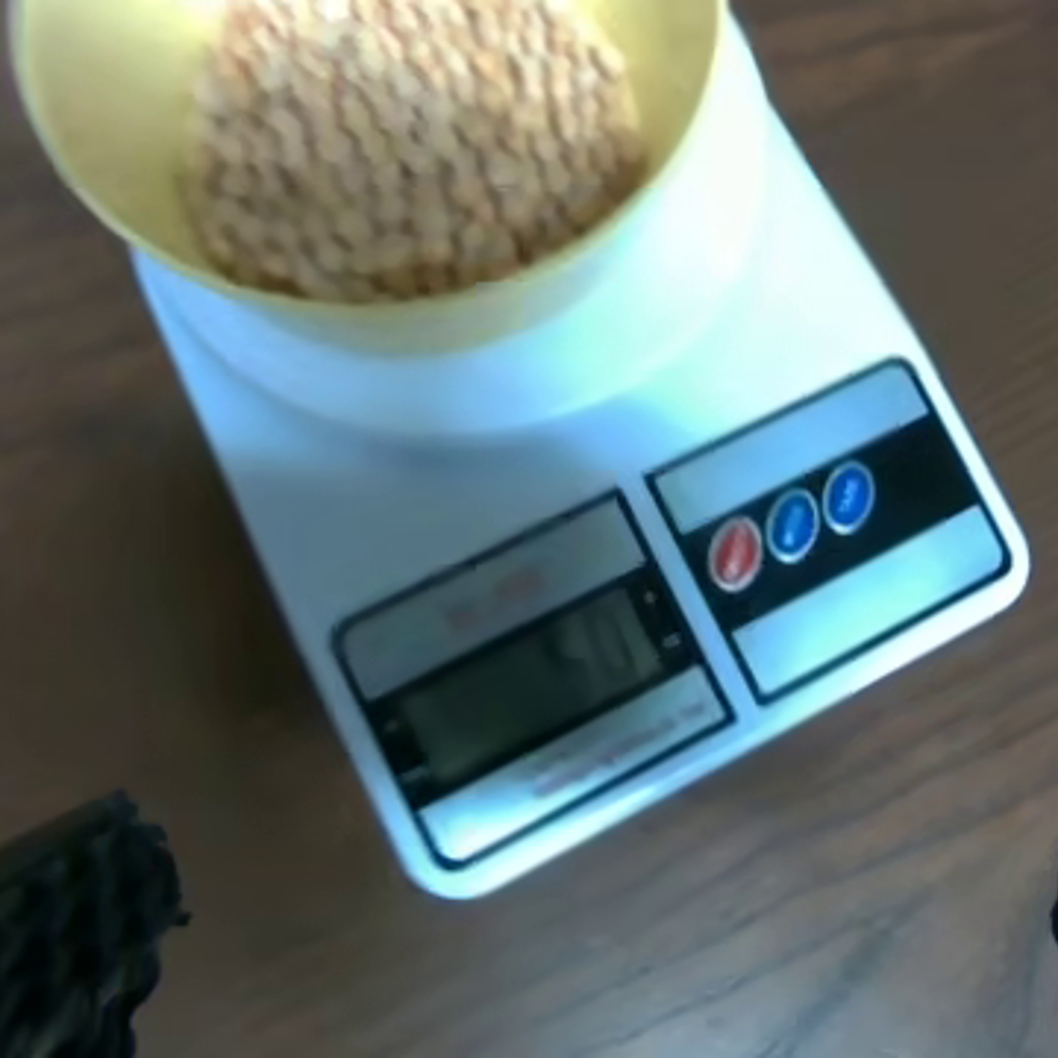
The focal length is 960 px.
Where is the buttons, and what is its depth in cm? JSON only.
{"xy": [794, 530], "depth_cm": 20.8}
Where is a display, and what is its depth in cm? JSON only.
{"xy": [545, 674], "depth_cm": 19.7}
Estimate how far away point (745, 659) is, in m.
0.20
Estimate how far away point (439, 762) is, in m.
0.19
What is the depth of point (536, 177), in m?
0.20
